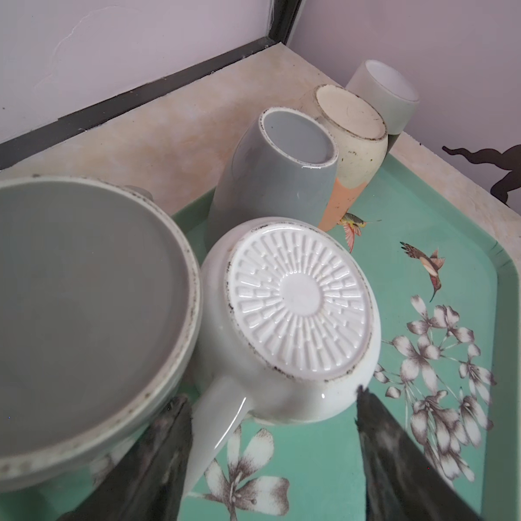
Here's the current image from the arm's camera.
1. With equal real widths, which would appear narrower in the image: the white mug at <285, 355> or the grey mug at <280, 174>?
the grey mug
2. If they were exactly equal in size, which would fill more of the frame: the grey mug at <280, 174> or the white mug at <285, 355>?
the white mug
